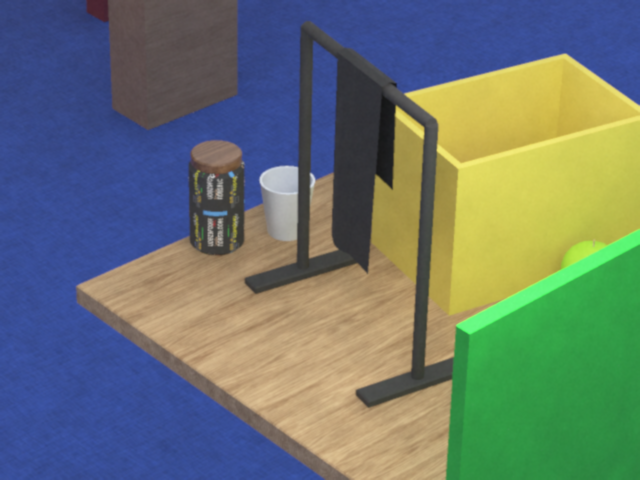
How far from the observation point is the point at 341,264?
2.726 meters

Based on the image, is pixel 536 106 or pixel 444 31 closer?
pixel 536 106

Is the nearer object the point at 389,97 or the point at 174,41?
the point at 389,97

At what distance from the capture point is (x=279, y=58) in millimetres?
5148

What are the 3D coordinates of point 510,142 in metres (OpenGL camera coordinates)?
(0.263, 0.135, -2.813)

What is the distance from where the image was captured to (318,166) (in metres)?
4.692

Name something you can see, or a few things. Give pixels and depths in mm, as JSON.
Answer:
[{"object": "jar", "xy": [216, 197], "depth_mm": 2697}]

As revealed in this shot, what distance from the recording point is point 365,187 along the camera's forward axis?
2.465 metres

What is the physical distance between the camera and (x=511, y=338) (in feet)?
7.006

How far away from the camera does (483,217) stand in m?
2.586

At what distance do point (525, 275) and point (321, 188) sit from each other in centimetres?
37.4

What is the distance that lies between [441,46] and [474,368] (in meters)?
3.178

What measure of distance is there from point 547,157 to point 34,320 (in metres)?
1.797

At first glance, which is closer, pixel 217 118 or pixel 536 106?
pixel 536 106

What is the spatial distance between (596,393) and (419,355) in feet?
0.864

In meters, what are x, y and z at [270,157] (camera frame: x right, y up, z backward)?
(-0.115, 0.191, -4.722)

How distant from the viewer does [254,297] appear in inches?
105.06

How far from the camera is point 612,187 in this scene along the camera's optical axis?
2.677m
